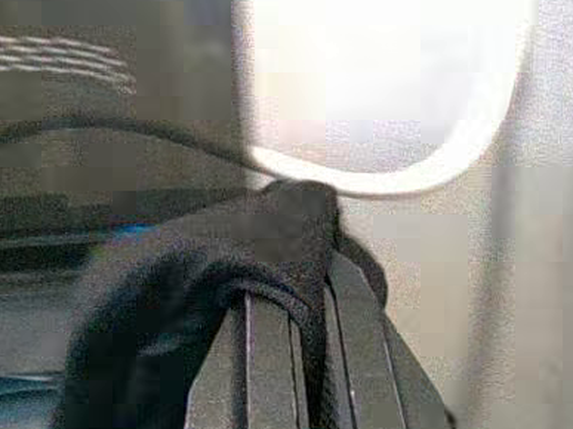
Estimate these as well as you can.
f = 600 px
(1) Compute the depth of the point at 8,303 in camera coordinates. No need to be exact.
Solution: 15in.
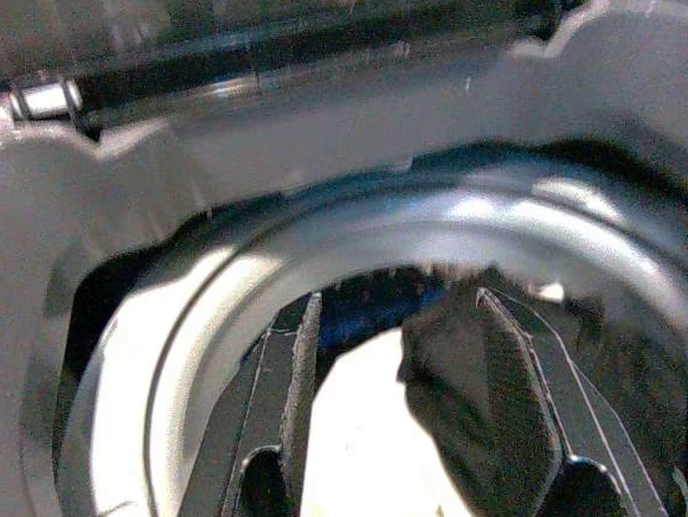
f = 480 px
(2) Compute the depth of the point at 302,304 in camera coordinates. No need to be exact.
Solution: 4in.
